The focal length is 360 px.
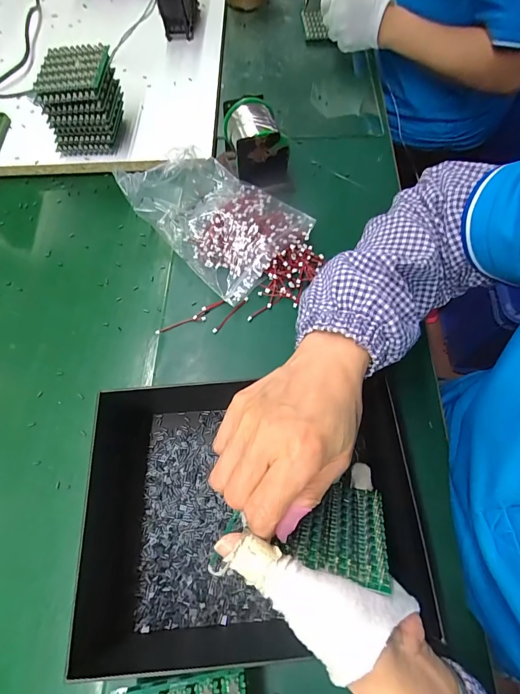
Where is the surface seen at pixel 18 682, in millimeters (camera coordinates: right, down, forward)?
(-188, 261, 286)

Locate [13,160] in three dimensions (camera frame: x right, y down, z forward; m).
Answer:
(-0.351, -0.265, 0.518)

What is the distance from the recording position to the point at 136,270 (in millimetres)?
454

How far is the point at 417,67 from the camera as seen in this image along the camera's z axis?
59.3 cm

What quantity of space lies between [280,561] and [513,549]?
141 millimetres

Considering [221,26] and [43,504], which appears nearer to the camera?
[43,504]

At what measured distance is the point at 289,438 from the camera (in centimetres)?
20.0

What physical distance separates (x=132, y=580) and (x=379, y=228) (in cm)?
36.3

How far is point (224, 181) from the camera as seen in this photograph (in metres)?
0.478

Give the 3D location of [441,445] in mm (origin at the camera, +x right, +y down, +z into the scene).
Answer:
(177, 95, 355)

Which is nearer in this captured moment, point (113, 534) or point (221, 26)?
point (113, 534)

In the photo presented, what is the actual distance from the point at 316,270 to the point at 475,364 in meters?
0.869

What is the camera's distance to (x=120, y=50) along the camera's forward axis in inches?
22.81

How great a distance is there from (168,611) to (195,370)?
21.0 cm

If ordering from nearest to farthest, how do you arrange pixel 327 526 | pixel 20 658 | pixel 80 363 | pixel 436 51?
pixel 327 526
pixel 20 658
pixel 80 363
pixel 436 51

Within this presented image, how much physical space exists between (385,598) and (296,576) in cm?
5.0

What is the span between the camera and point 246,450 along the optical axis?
215 millimetres

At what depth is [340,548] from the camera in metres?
0.223

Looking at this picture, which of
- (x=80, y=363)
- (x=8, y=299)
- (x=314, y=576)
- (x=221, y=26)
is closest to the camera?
(x=314, y=576)

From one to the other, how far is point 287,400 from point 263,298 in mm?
224

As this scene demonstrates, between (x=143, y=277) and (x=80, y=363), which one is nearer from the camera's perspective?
(x=80, y=363)

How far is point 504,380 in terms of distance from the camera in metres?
0.237

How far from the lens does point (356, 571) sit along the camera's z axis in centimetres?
20.9
